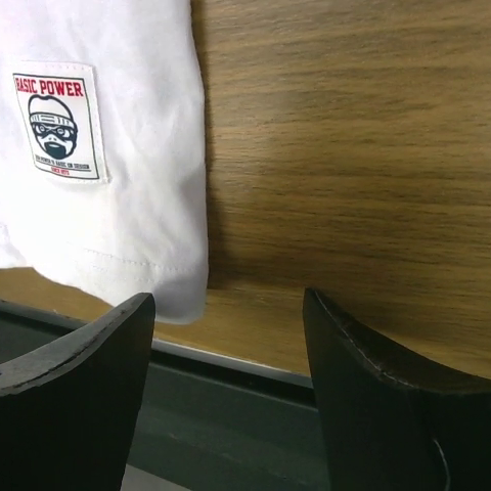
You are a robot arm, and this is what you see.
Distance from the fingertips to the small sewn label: 9.2 centimeters.
